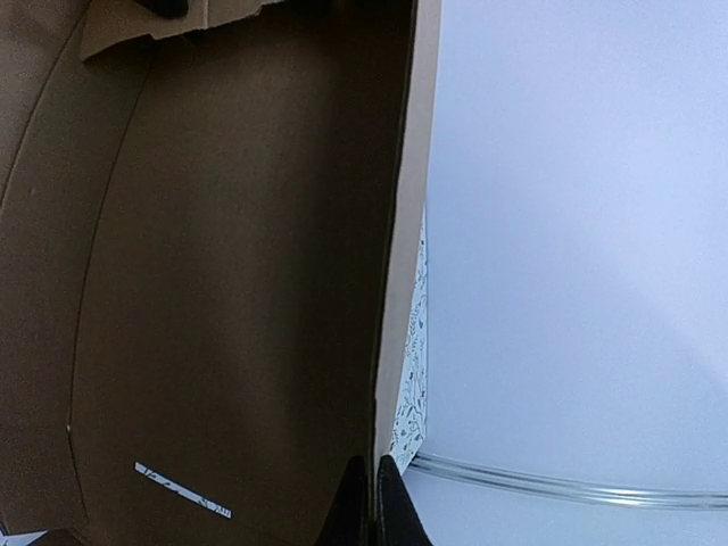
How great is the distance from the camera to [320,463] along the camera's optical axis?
0.461 feet

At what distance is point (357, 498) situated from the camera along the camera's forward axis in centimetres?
7.1

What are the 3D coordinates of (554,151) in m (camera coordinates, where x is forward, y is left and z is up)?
(0.530, -0.290, 0.183)

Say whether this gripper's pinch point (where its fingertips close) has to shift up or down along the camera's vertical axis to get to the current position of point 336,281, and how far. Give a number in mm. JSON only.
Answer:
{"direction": "up", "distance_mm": 49}

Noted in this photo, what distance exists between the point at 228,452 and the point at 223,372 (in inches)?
1.47

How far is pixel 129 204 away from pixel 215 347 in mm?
96

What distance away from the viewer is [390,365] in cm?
10.5

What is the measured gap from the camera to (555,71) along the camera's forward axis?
49.4 centimetres

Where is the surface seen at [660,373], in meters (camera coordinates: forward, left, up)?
(0.514, -0.502, -0.175)

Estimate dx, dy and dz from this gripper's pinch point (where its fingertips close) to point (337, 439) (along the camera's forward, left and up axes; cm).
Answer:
(4.6, 1.2, -1.2)

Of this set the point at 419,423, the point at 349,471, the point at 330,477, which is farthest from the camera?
the point at 419,423

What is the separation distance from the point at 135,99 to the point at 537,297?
603mm

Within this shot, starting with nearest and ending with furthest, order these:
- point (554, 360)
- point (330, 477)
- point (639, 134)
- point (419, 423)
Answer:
1. point (330, 477)
2. point (639, 134)
3. point (554, 360)
4. point (419, 423)

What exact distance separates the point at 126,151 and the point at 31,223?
0.224 feet

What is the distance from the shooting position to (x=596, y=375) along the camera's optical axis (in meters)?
0.572

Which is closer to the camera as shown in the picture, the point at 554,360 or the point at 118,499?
the point at 118,499

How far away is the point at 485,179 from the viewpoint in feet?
1.942

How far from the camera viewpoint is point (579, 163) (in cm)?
51.6

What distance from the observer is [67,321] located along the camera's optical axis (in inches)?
6.79

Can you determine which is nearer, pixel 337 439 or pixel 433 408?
pixel 337 439

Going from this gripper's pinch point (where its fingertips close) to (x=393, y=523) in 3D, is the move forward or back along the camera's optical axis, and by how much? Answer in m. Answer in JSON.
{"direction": "back", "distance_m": 0.031}

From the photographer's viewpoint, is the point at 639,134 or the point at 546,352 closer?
the point at 639,134

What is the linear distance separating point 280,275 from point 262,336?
2.6cm

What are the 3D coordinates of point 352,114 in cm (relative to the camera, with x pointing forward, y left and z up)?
(15.2, 0.6, 6.5)

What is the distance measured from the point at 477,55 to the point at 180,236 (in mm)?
567

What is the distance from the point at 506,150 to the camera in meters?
0.565

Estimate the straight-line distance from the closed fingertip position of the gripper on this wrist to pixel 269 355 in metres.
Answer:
0.074
